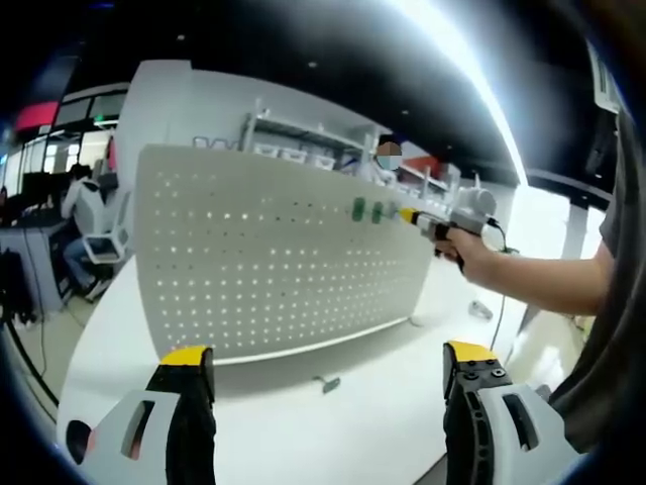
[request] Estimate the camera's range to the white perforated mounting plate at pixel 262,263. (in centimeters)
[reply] The depth is 32.7 cm.
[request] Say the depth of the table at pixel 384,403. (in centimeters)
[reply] It's 31.0 cm away.
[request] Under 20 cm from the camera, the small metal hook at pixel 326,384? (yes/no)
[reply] no
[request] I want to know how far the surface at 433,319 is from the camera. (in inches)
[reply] The camera is 25.9 in from the surface at 433,319.
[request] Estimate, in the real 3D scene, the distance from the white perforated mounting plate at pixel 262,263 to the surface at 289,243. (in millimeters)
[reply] Around 53 mm, point to point.
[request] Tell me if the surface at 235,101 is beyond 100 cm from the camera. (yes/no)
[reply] yes
